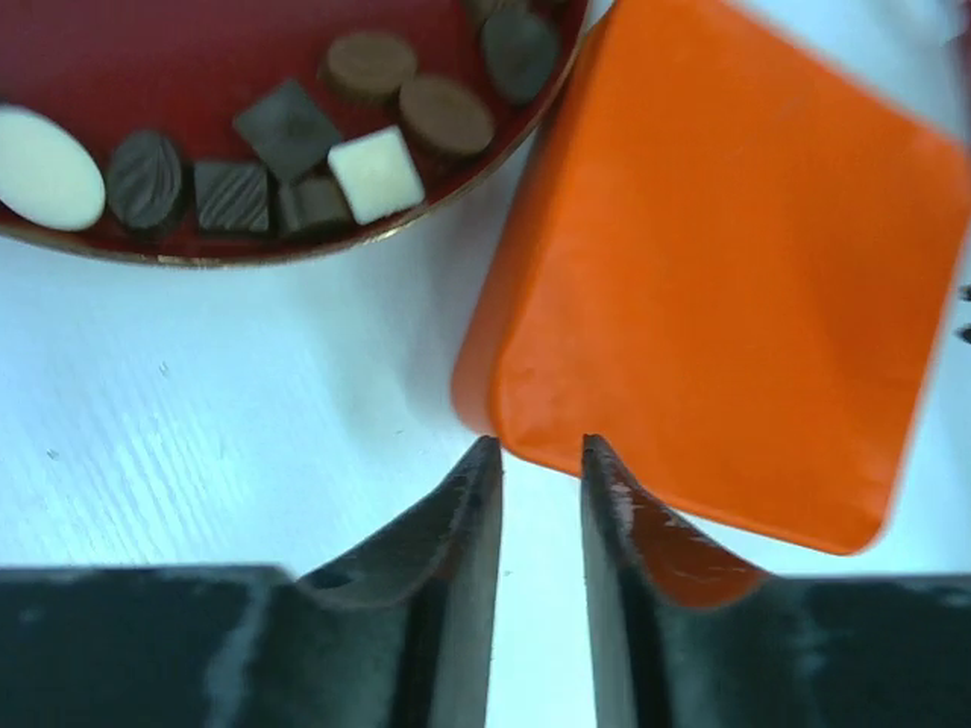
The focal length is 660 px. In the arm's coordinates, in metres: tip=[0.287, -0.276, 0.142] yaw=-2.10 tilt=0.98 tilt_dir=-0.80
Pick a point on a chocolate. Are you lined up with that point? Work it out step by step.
Chocolate: pixel (285, 128)
Spot straight below the gripper: (427, 426)
Error right in the picture ≈ -0.054 m
Error up in the picture ≈ 0.105 m
Picture right, in the arm's axes = (cos(yaw), sin(yaw)) = (cos(-2.10), sin(-2.10)) = (-0.505, -0.863)
Picture up, in the arm's axes = (-sin(yaw), cos(yaw)) = (0.863, -0.505)
Move = error right · picture right + error up · picture up = -0.054 · (-0.505, -0.863) + 0.105 · (0.863, -0.505) = (0.118, -0.006) m
Goal = tip + move = (0.287, -0.276) + (0.118, -0.006) = (0.405, -0.282) m
Length of the move = √(0.118² + (-0.006)²) = 0.118 m
Lined up (within 0.02 m)? 0.118 ≥ 0.02, so no
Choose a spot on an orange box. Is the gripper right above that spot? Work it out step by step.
Orange box: pixel (719, 284)
Spot straight below the gripper: (427, 426)
Error right in the picture ≈ 0.096 m
Error up in the picture ≈ 0.053 m
Picture right, in the arm's axes = (cos(yaw), sin(yaw)) = (cos(-2.10), sin(-2.10)) = (-0.505, -0.863)
Picture up, in the arm's axes = (-sin(yaw), cos(yaw)) = (0.863, -0.505)
Move = error right · picture right + error up · picture up = 0.096 · (-0.505, -0.863) + 0.053 · (0.863, -0.505) = (-0.003, -0.110) m
Goal = tip + move = (0.287, -0.276) + (-0.003, -0.110) = (0.284, -0.386) m
Length of the move = √((-0.003)² + (-0.110)²) = 0.110 m
Lined up (within 0.02 m)? 0.110 ≥ 0.02, so no
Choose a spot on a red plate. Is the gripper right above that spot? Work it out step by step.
Red plate: pixel (120, 67)
Spot straight below the gripper: (427, 426)
Error right in the picture ≈ -0.107 m
Error up in the picture ≈ 0.124 m
Picture right, in the arm's axes = (cos(yaw), sin(yaw)) = (cos(-2.10), sin(-2.10)) = (-0.505, -0.863)
Picture up, in the arm's axes = (-sin(yaw), cos(yaw)) = (0.863, -0.505)
Move = error right · picture right + error up · picture up = -0.107 · (-0.505, -0.863) + 0.124 · (0.863, -0.505) = (0.161, 0.030) m
Goal = tip + move = (0.287, -0.276) + (0.161, 0.030) = (0.448, -0.246) m
Length of the move = √(0.161² + 0.030²) = 0.164 m
Lined up (within 0.02 m)? 0.164 ≥ 0.02, so no
